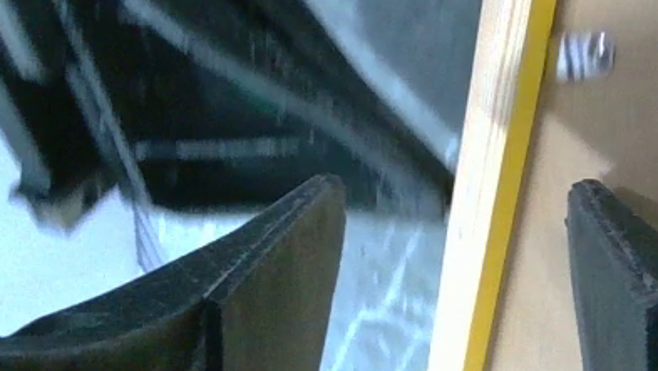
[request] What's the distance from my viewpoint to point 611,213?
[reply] I'd estimate 0.113 meters.
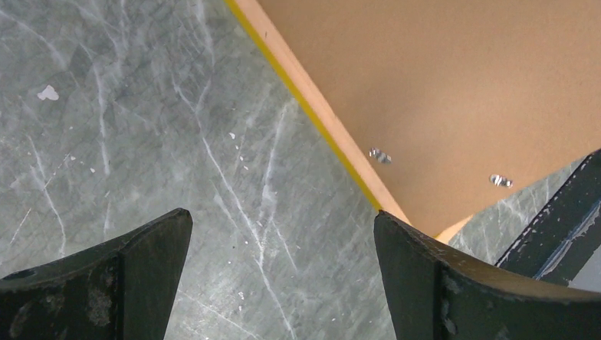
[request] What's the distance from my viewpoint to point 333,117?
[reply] I'd estimate 0.305 meters.
